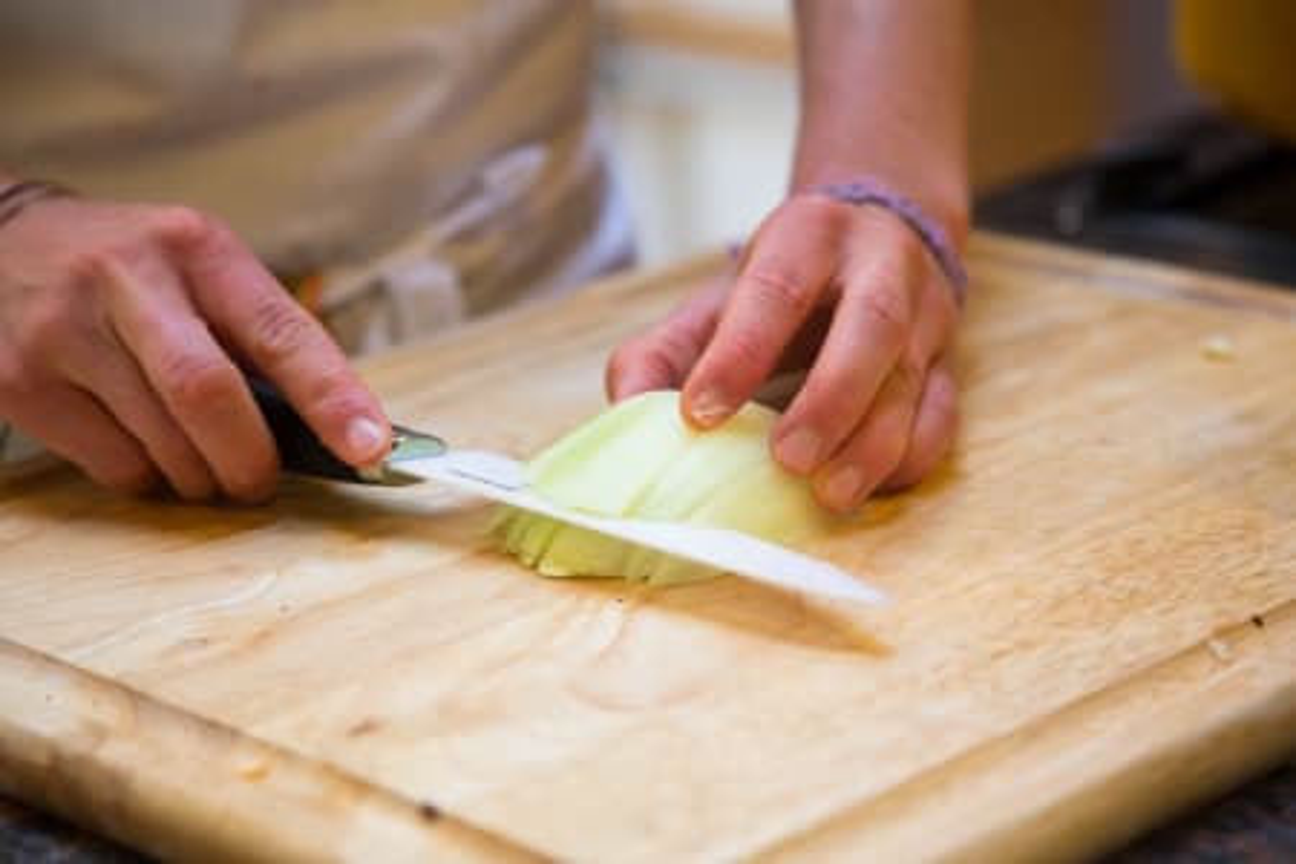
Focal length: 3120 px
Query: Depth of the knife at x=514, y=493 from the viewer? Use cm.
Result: 81.4 cm.
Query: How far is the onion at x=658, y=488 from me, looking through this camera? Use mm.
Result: 809 mm.
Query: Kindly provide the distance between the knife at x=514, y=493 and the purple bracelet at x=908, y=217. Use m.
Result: 0.157 m.
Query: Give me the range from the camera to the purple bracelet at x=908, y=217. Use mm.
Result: 895 mm.
